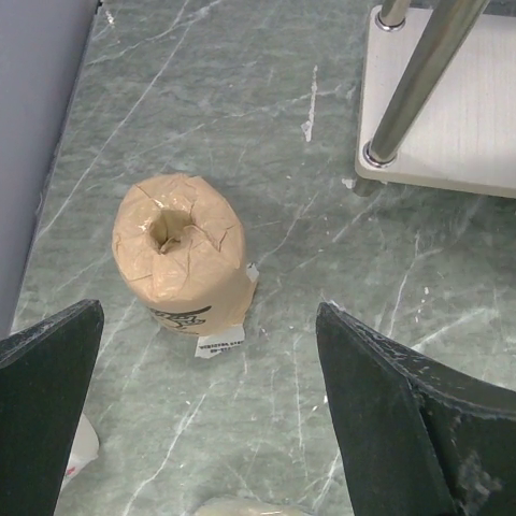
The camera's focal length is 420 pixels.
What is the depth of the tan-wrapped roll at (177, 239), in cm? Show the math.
True size ≈ 14.7 cm
Edge pixels: (156, 176), (209, 334)
Apparent size = √((209 - 156)² + (334 - 176)²) = 167 px
Distance = focal length × true size / apparent size = 420 × 14.7 / 167 = 37.0 cm
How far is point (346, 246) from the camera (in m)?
0.42
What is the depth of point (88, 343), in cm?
13.3
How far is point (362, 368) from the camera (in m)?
0.11
